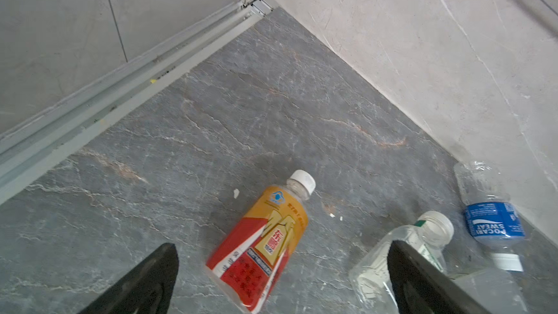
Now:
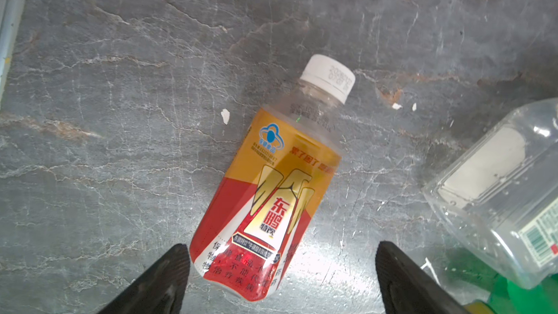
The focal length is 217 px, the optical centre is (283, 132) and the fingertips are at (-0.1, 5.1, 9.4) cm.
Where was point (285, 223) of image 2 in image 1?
[278, 247]
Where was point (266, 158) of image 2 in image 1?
[274, 206]
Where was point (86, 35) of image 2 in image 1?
[172, 125]
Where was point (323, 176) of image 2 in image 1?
[300, 228]
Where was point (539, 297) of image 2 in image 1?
out of view
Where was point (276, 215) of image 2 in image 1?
[274, 241]
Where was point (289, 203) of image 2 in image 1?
[282, 234]
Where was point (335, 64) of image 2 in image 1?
[308, 175]
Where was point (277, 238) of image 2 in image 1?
[273, 256]
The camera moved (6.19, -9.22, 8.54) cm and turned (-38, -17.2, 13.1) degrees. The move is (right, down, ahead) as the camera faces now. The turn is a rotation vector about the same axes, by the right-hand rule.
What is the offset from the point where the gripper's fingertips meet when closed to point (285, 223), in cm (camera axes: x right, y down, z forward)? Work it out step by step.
In image 1: (278, 247)
Lens distortion: small
Without the rotation = (278, 247) rotated by (38, 17.2, -13.1) degrees = (352, 86)
Parallax in y = 86 − 223 = -137 px
Pixels from centre = 86 − 132 = -46 px
Depth = (focal length × move down − pixels from centre × move ahead) ÷ parallax = (217 × (-9.22) − (-46) × 8.54) ÷ (-137) = (-2000.74 − (-392.84)) ÷ (-137) = -1607.9 ÷ (-137) = 11.7 cm
Right of the camera ≈ 0.1 cm
Down from the camera ≈ 4.6 cm
Offset = (right, down, depth) − fingertips = (0.1, 4.6, 11.7) − (-0.1, 5.1, 9.4) = (0.2, -0.5, 2.3) cm
Between the fingers? no
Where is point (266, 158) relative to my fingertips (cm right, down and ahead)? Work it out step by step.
In image 1: (274, 206)
Lens distortion: small
Without the rotation = (274, 206) rotated by (38, 17.2, -13.1) degrees = (343, 49)
Parallax in y = 49 − 158 = -109 px
Pixels from centre = 49 − 132 = -83 px
Depth = (focal length × move down − pixels from centre × move ahead) ÷ parallax = (217 × (-9.22) − (-83) × 8.54) ÷ (-109) = (-2000.74 − (-708.82)) ÷ (-109) = -1291.92 ÷ (-109) = 11.9 cm
Right of the camera = (x − centre x) × depth ÷ focal length = (266 − 283) × 11.9 ÷ 217 = -0.9 cm
Down from the camera = (y − centre y) × depth ÷ focal length = (158 − 132) × 11.9 ÷ 217 = 1.4 cm
Offset = (right, down, depth) − fingertips = (-0.9, 1.4, 11.9) − (-0.1, 5.1, 9.4) = (-0.8, -3.7, 2.5) cm
Between the fingers? no
